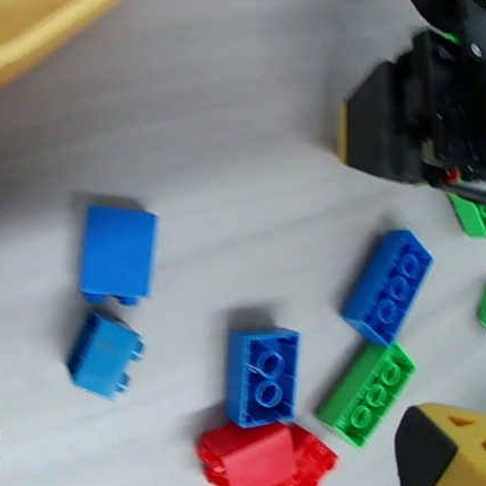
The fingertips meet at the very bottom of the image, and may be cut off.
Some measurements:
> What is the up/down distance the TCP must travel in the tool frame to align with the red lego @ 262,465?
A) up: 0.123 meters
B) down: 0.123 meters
B
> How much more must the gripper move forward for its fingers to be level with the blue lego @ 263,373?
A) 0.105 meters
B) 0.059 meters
A
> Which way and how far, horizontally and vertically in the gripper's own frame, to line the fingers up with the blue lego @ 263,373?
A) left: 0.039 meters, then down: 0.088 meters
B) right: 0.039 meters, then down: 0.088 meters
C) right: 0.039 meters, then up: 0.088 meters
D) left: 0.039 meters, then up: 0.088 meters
B
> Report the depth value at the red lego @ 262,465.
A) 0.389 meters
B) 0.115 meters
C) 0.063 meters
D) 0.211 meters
D
